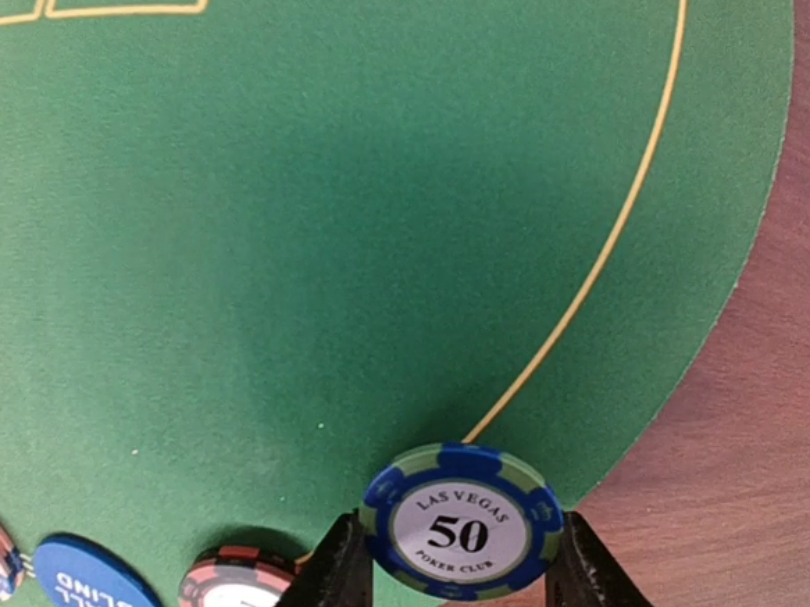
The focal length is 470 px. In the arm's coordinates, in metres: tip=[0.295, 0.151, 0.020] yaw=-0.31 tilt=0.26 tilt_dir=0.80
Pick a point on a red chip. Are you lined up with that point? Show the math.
Red chip: pixel (239, 589)
Spot straight below the gripper: (459, 539)
Offset right in the picture ~ -0.054 m
Offset up in the picture ~ -0.016 m
Picture right, in the arm's axes = (cos(yaw), sin(yaw)) = (cos(-0.31), sin(-0.31)) = (0.952, -0.305)
Picture up, in the arm's axes = (-sin(yaw), cos(yaw)) = (0.305, 0.952)
Move = offset right * picture right + offset up * picture up = -0.054 * (0.952, -0.305) + (-0.016) * (0.305, 0.952) = (-0.056, 0.001) m
New position = tip + move = (0.295, 0.151) + (-0.056, 0.001) = (0.239, 0.152) m
Distance to move = sqrt((-0.056)**2 + 0.001**2) = 0.056 m
Lined up (within 0.02 m)? 0.056 >= 0.02, so no
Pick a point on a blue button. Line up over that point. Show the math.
Blue button: pixel (96, 589)
Spot straight below the gripper: (459, 539)
Offset right in the picture ~ -0.108 m
Offset up in the picture ~ -0.033 m
Picture right, in the arm's axes = (cos(yaw), sin(yaw)) = (cos(-0.31), sin(-0.31)) = (0.952, -0.305)
Picture up, in the arm's axes = (-sin(yaw), cos(yaw)) = (0.305, 0.952)
Move = offset right * picture right + offset up * picture up = -0.108 * (0.952, -0.305) + (-0.033) * (0.305, 0.952) = (-0.113, 0.002) m
New position = tip + move = (0.295, 0.151) + (-0.113, 0.002) = (0.182, 0.153) m
Distance to move = sqrt((-0.113)**2 + 0.002**2) = 0.113 m
Lined up before moving (within 0.02 m)? 0.113 >= 0.02, so no
